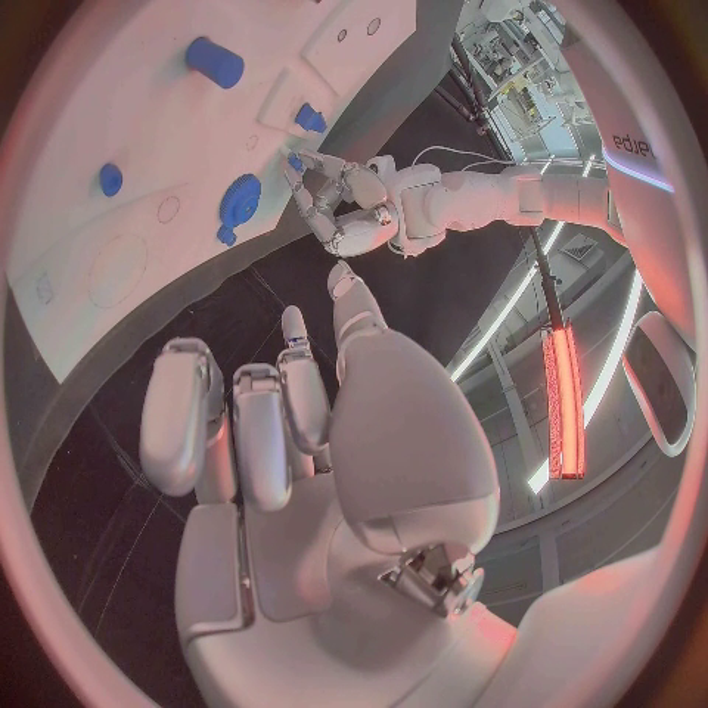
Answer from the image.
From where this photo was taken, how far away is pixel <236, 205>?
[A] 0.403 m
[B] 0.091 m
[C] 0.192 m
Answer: C
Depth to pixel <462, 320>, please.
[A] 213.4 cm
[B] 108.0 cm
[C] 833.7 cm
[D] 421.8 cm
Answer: B
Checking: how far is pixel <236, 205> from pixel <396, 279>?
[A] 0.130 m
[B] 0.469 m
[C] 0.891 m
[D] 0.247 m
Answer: C
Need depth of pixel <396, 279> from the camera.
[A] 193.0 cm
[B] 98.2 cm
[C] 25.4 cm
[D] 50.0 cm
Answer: B
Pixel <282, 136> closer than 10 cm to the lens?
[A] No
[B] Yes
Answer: A
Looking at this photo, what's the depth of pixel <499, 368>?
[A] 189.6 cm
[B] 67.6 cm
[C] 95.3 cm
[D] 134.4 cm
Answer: A
